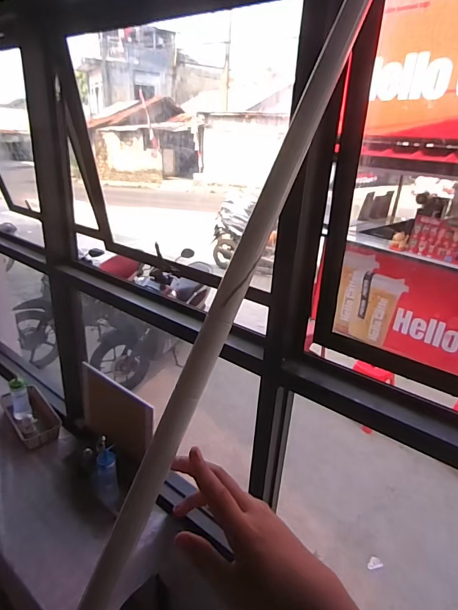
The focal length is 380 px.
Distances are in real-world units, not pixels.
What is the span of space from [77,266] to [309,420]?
2.021m

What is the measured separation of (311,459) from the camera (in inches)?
100.85

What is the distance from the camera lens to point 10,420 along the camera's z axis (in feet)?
5.143

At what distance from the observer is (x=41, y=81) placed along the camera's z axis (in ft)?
3.578

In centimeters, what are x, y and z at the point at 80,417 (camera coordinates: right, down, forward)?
(-62.1, 46.8, 157.5)

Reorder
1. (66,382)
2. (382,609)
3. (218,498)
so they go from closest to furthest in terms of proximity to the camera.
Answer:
(218,498) → (66,382) → (382,609)

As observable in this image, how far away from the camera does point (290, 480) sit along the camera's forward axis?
243.7 cm

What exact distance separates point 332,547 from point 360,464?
2.269 feet

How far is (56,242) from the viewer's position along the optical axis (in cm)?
126.6

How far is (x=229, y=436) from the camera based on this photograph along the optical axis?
8.472 ft

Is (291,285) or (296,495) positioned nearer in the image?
(291,285)

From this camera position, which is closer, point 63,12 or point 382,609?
point 63,12

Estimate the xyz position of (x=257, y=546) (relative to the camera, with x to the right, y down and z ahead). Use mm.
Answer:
(21, 183, 291)

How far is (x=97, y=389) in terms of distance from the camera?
1.548m

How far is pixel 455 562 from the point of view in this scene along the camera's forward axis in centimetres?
190.6

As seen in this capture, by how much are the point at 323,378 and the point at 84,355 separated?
1.018 m

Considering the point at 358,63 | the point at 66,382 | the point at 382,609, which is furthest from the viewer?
the point at 382,609

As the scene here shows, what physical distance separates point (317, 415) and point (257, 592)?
2.546m

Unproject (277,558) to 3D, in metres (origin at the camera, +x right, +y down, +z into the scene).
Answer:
(0.037, 0.193, 0.294)

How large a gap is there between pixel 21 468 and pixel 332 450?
6.314 feet

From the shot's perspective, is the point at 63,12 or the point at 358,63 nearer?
the point at 358,63

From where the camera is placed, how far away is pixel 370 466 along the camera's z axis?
2473 millimetres

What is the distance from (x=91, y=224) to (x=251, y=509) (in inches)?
53.34
